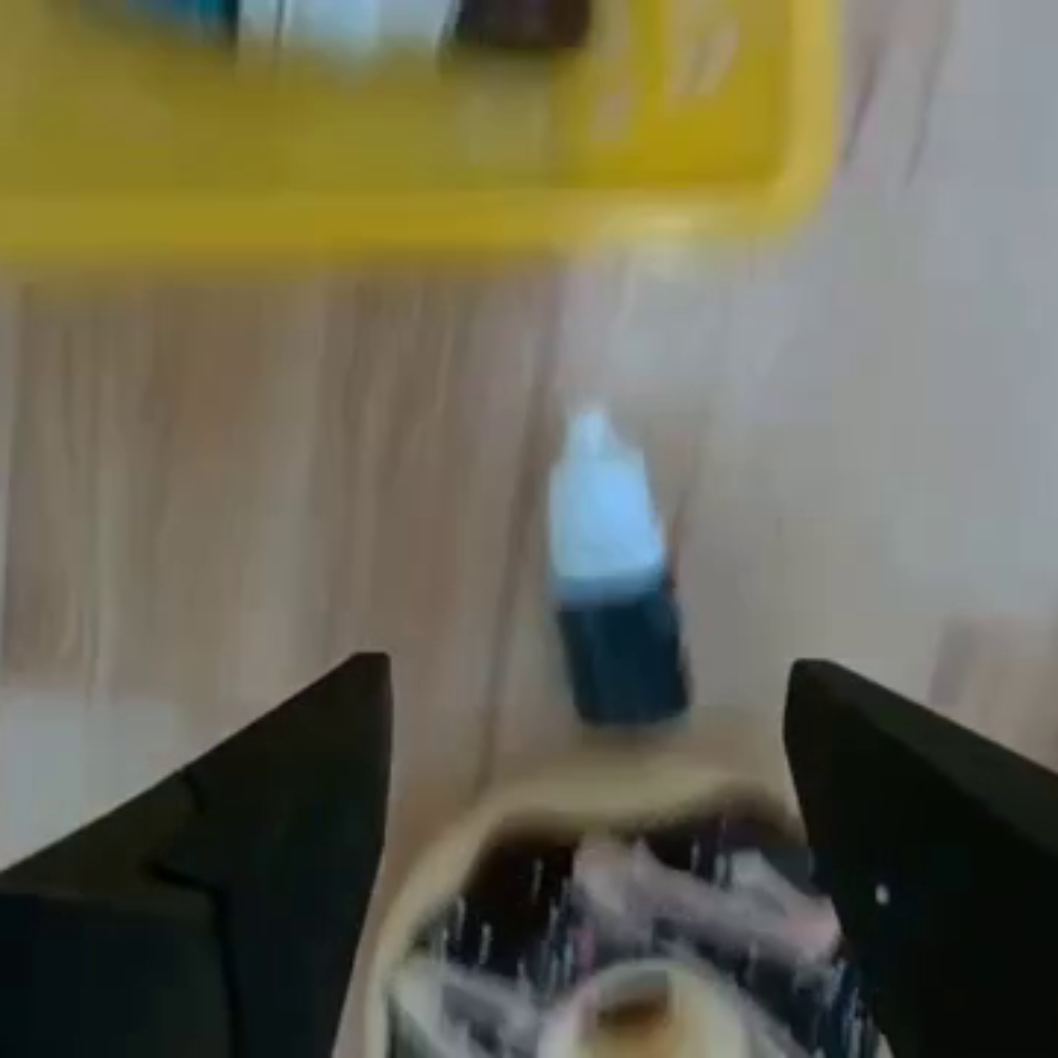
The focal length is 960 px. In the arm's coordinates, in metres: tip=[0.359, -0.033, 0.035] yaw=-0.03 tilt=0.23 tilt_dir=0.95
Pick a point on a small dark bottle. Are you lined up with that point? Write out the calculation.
Small dark bottle: pixel (612, 603)
Where the gripper would land: (530, 601)
Error right in the image ≈ 0.013 m
Error up in the image ≈ 0.000 m
Image right, in the arm's axes = (cos(yaw), sin(yaw)) = (cos(-0.03), sin(-0.03)) = (1.000, -0.030)
Image up, in the arm's axes = (-sin(yaw), cos(yaw)) = (0.030, 1.000)
Move = error right · image right + error up · image up = 0.013 · (1.000, -0.030) + 0.000 · (0.030, 1.000) = (0.013, 0.000) m
New position = tip + move = (0.359, -0.033) + (0.013, 0.000) = (0.372, -0.033) m
Distance to move = √(0.013² + 0.000²) = 0.013 m
Lined up (within 0.02 m)? 0.013 < 0.02, so yes
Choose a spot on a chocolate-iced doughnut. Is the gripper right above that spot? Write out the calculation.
Chocolate-iced doughnut: pixel (592, 947)
Where the gripper would land: (530, 601)
Error right in the image ≈ 0.005 m
Error up in the image ≈ -0.045 m
Image right, in the arm's axes = (cos(yaw), sin(yaw)) = (cos(-0.03), sin(-0.03)) = (1.000, -0.030)
Image up, in the arm's axes = (-sin(yaw), cos(yaw)) = (0.030, 1.000)
Move = error right · image right + error up · image up = 0.005 · (1.000, -0.030) + (-0.045) · (0.030, 1.000) = (0.004, -0.045) m
New position = tip + move = (0.359, -0.033) + (0.004, -0.045) = (0.363, -0.078) m
Distance to move = √(0.004² + (-0.045)²) = 0.045 m
Lined up (within 0.02 m)? 0.045 ≥ 0.02, so no
